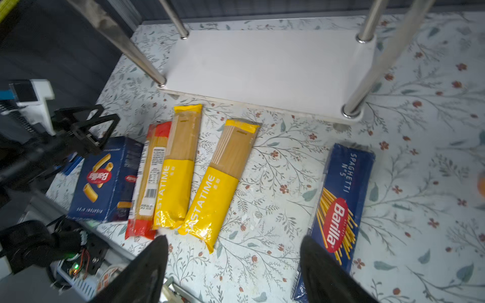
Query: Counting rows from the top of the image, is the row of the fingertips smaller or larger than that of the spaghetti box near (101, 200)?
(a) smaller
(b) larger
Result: b
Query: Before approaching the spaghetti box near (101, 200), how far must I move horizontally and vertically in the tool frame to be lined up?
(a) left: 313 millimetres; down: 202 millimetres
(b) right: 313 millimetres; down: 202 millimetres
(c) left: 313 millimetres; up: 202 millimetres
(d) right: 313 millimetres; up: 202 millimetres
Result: a
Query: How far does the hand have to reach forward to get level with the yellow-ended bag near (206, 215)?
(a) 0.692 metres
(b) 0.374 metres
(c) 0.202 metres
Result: c
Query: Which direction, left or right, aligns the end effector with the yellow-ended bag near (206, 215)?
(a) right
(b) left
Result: b
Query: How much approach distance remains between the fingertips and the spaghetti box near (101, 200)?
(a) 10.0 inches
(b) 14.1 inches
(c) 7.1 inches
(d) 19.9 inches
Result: a
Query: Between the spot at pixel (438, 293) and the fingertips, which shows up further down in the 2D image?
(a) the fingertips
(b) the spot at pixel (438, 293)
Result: b
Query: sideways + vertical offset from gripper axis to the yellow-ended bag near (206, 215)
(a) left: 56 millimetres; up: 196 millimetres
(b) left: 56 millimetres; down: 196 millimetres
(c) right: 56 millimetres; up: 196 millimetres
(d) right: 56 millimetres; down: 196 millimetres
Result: b
